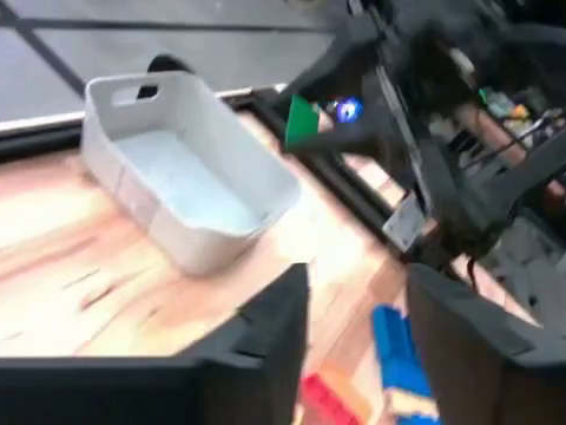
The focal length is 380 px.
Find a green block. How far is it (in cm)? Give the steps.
Pixel: (302, 125)
Opposite edges: (288, 120), (317, 125)
Apparent span = √((317 − 288)² + (125 − 120)²) = 29 px
True span ≈ 2.0 cm
Distance = focal length × true span / apparent span = 380 × 2.0 / 29 = 26.2 cm
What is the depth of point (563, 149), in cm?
44.3
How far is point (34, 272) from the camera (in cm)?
28.8
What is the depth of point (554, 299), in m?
2.65
